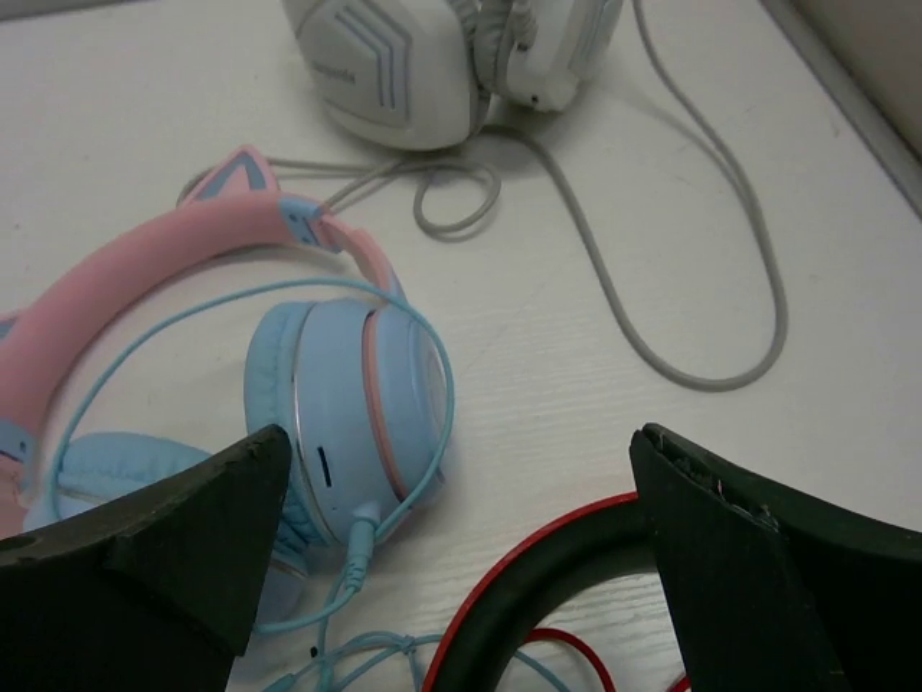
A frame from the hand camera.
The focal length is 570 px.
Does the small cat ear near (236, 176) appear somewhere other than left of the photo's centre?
No.
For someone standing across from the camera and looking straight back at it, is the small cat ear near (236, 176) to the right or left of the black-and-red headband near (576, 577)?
Right.
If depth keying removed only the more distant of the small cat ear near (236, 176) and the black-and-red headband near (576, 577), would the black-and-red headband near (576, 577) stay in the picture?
Yes.
